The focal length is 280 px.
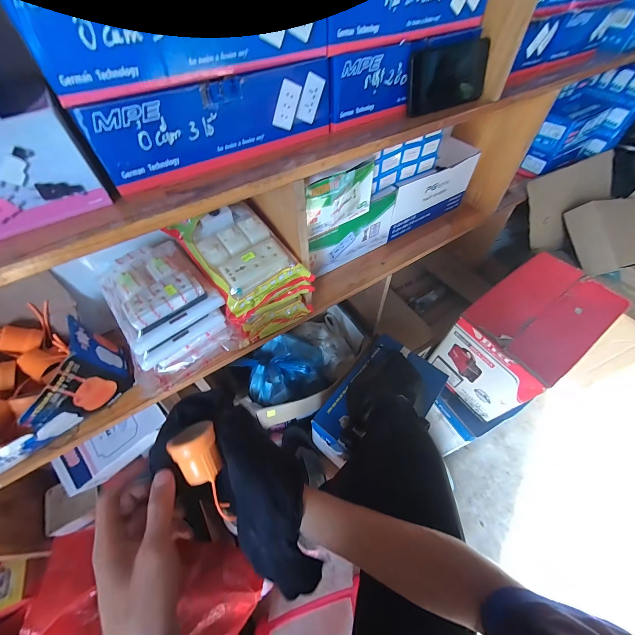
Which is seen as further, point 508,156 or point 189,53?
point 508,156

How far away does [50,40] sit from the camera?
21.8 centimetres

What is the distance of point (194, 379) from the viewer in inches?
20.27

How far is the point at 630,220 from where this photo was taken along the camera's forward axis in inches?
38.02

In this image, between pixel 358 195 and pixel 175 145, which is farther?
pixel 358 195

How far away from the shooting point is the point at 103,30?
227 mm

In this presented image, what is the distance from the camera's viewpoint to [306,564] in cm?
31.6

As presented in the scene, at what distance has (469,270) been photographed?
1.010m

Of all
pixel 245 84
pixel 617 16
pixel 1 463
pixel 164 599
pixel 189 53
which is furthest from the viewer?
pixel 617 16

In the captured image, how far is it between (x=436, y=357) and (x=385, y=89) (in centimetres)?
67.1

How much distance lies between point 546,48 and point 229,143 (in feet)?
2.183

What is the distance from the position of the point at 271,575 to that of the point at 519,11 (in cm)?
80.1

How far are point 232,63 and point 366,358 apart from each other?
24.08 inches

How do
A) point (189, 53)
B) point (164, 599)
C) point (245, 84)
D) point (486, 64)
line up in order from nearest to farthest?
point (164, 599) → point (189, 53) → point (245, 84) → point (486, 64)

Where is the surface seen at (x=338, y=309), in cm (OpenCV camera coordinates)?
(6.6, -2.6, 88.0)

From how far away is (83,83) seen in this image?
244 millimetres

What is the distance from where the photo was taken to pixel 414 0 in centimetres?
34.8

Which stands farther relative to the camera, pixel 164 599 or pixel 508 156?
pixel 508 156

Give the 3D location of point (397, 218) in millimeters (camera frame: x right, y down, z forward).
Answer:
(195, -240, 671)

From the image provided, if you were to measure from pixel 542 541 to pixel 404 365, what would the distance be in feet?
3.296

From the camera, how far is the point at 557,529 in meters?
1.009

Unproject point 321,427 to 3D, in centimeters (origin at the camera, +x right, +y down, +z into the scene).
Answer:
(0.8, 25.2, 63.4)

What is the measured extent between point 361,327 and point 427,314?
0.353 m
